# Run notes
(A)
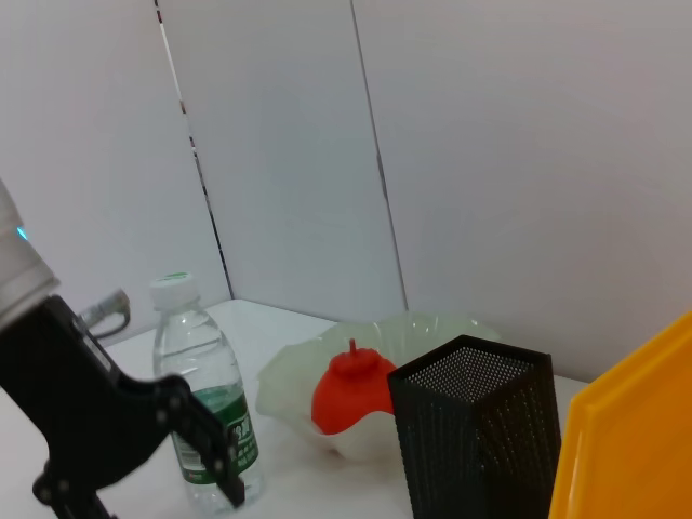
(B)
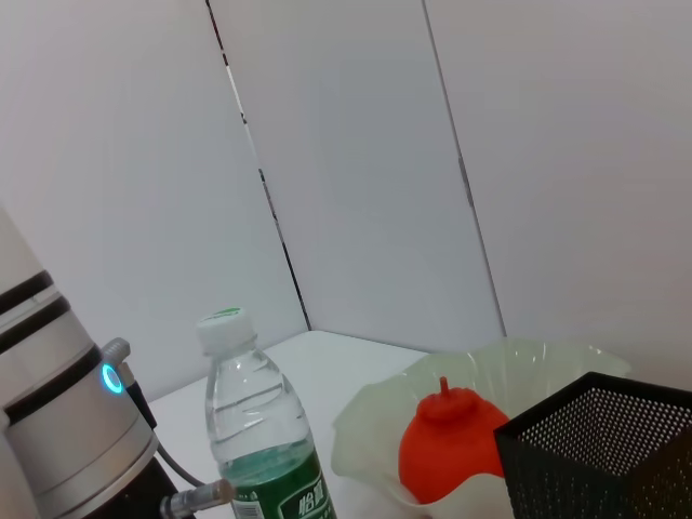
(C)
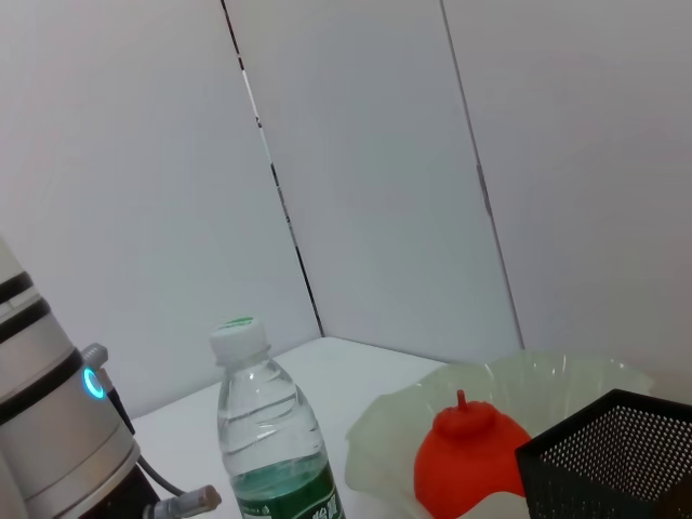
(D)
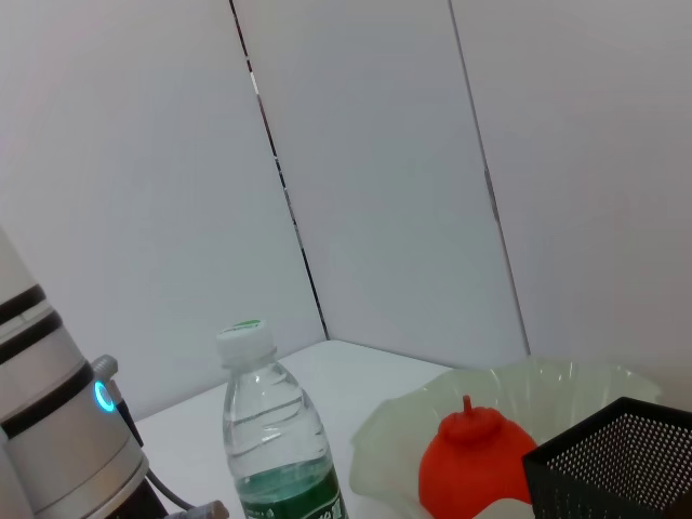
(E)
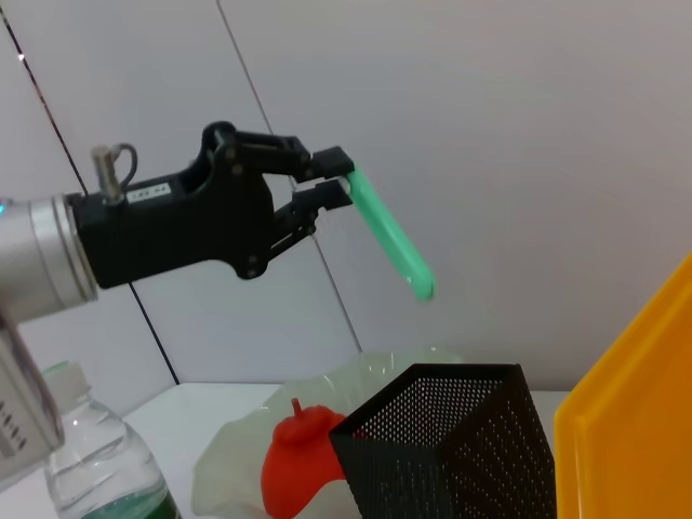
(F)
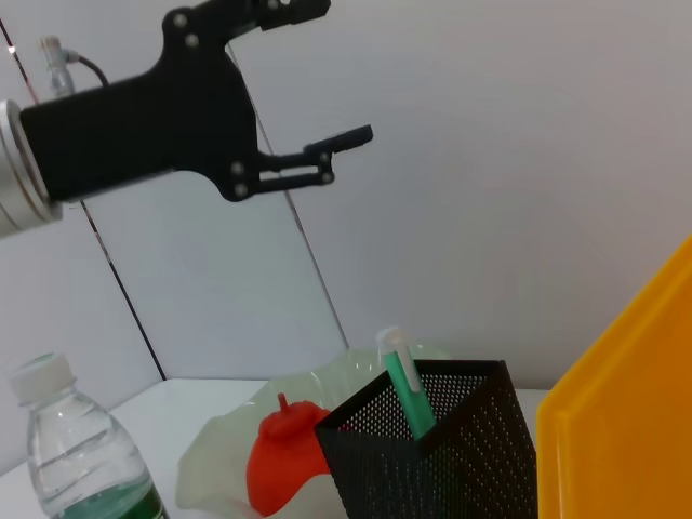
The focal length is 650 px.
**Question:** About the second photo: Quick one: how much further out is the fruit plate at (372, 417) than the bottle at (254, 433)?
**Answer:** 0.129 meters

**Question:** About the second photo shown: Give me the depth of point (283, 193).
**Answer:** 0.895 meters

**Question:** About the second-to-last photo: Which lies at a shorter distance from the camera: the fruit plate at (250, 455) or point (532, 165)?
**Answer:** point (532, 165)

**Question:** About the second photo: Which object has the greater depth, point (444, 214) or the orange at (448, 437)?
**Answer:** point (444, 214)

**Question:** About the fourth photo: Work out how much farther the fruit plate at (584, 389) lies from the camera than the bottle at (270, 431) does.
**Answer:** 0.124 meters

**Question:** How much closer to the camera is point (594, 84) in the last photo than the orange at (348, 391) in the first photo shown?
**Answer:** 0.126 meters

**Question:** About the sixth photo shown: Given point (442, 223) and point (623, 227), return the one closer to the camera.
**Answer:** point (623, 227)

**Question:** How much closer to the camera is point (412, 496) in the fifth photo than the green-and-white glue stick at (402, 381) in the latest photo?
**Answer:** 0.057 meters

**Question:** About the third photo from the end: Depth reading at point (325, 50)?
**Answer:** 0.729 meters

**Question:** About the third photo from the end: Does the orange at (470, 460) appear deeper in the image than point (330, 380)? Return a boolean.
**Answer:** false

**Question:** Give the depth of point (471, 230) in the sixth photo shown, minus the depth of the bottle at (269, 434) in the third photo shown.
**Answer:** 0.122 meters

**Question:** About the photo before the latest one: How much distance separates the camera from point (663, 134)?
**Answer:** 0.388 meters

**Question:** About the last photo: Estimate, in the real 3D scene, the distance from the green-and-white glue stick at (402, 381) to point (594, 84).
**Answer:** 0.215 meters

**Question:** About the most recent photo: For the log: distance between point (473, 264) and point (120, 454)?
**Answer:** 0.284 meters

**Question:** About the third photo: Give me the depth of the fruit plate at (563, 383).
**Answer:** 0.514 meters

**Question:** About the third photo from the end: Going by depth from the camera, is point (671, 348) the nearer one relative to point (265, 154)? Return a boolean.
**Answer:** true

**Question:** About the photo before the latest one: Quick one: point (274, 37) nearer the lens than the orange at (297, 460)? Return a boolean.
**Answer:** false

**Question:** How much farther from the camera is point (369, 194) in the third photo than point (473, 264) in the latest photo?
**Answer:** 0.233 meters

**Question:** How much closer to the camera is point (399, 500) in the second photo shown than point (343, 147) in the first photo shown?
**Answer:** 0.335 meters

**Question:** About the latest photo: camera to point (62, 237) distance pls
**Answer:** 0.875 meters

